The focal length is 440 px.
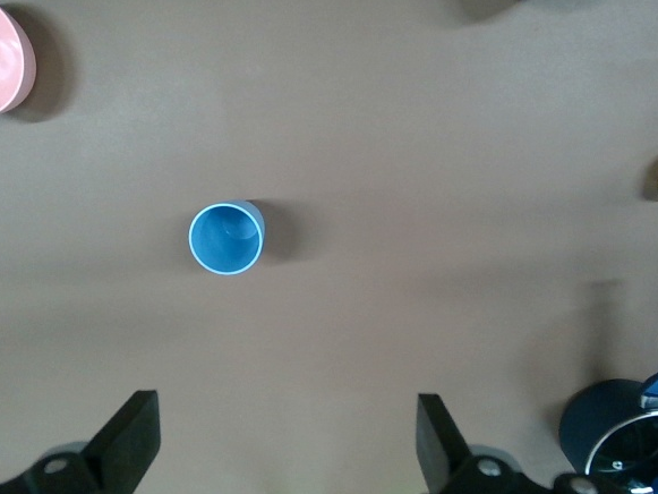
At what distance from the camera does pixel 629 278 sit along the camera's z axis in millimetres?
581

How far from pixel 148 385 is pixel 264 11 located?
53.0 centimetres

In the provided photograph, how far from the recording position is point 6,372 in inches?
24.96

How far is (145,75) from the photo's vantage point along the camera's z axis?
0.527 m

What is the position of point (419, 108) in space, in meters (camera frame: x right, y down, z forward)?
(0.110, -0.168, 0.532)

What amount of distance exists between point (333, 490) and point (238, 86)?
0.600 metres

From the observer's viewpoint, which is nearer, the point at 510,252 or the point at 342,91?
the point at 342,91

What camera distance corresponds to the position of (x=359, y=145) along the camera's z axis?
1.787ft

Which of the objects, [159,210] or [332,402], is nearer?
[159,210]

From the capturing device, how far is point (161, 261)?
0.587 metres

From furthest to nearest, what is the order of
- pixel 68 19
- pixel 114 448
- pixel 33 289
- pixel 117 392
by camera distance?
1. pixel 117 392
2. pixel 33 289
3. pixel 68 19
4. pixel 114 448

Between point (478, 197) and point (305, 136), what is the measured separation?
0.761ft

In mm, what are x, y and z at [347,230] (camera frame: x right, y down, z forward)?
(23, -21, 572)

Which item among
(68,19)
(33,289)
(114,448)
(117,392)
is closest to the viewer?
(114,448)

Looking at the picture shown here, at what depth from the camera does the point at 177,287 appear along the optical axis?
0.596 metres

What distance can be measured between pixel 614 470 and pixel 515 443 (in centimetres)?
12.5

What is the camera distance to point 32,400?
2.117 ft

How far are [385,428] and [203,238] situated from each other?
386 mm

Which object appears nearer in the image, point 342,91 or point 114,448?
point 114,448

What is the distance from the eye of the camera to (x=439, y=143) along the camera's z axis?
0.542m

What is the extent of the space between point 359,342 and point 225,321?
188 mm

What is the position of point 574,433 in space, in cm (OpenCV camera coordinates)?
(33.1, 25.1, 59.3)

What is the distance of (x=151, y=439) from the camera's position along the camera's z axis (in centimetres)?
14.3
